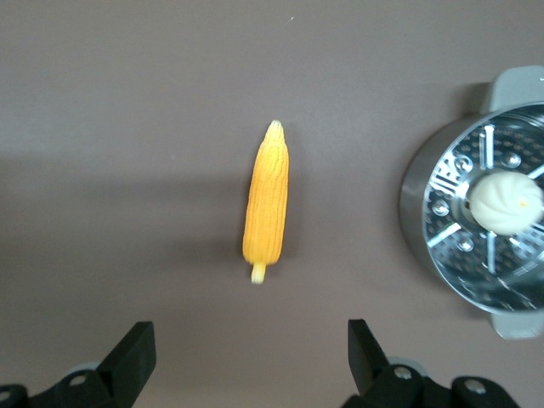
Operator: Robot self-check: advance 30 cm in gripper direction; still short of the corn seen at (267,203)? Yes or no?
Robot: No
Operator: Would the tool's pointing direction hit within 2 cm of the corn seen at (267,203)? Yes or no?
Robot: No
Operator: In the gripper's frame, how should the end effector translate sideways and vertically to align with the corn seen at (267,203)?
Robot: Right 0.5 cm and up 3.4 cm
